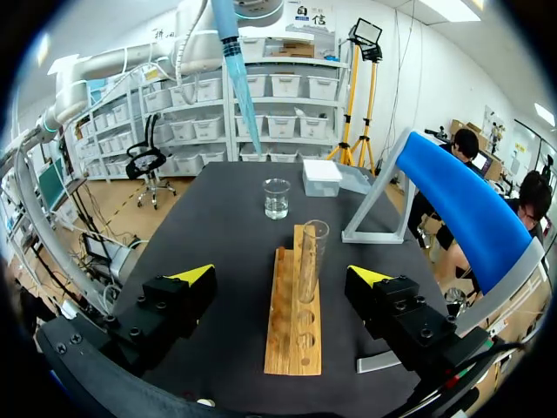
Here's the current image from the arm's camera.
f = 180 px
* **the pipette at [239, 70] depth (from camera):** 7.2 centimeters.
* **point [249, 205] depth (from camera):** 50.6 centimeters.
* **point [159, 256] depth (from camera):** 34.1 centimeters.
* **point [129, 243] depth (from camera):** 123.7 centimeters.
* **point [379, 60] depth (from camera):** 121.3 centimeters.
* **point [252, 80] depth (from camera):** 144.2 centimeters.
